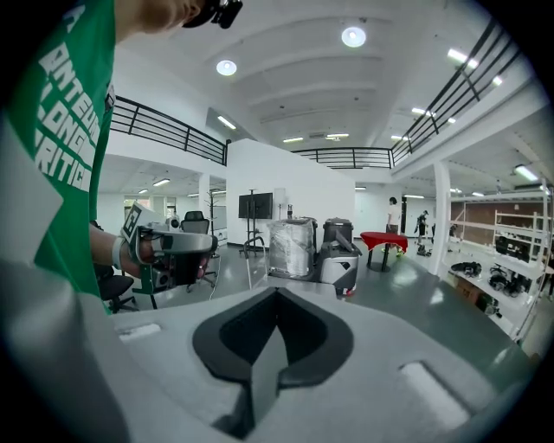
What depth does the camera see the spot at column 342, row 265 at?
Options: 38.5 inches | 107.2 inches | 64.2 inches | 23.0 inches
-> 64.2 inches
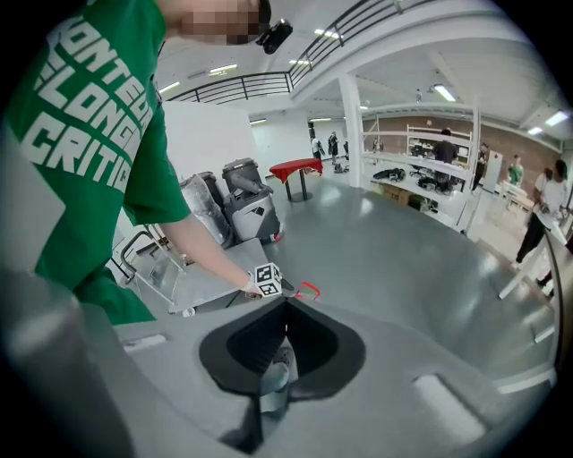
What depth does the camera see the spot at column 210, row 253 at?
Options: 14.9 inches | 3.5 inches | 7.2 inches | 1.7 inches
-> 14.9 inches
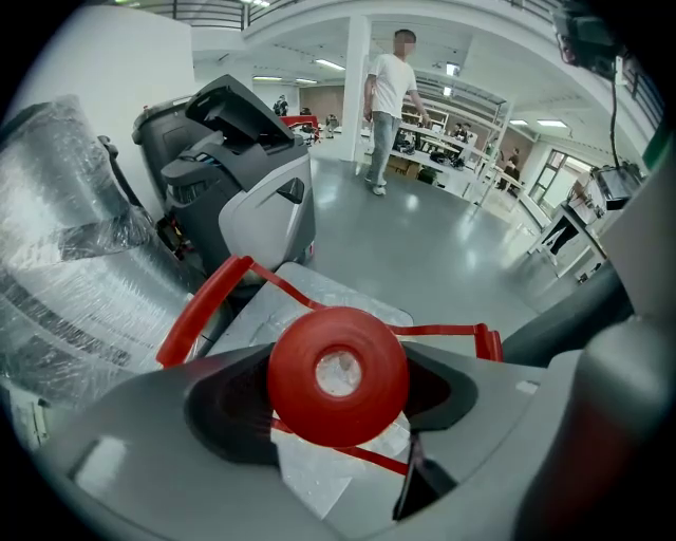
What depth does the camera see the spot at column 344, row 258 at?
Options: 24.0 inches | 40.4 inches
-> 40.4 inches
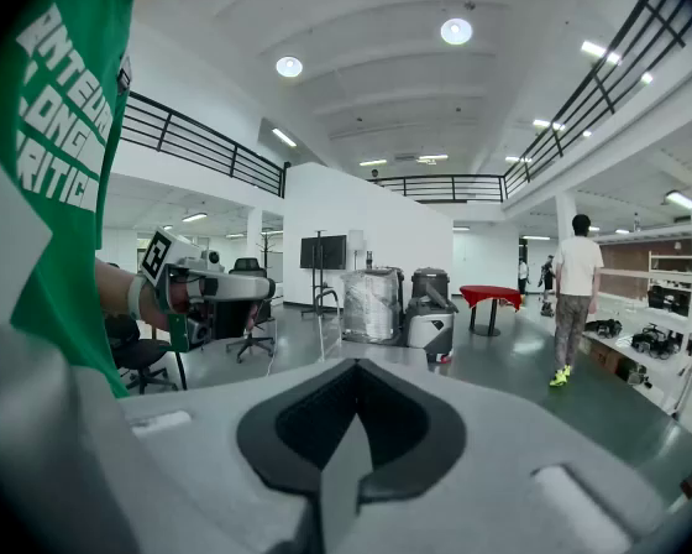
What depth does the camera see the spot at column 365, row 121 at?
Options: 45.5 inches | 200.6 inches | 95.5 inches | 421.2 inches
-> 200.6 inches
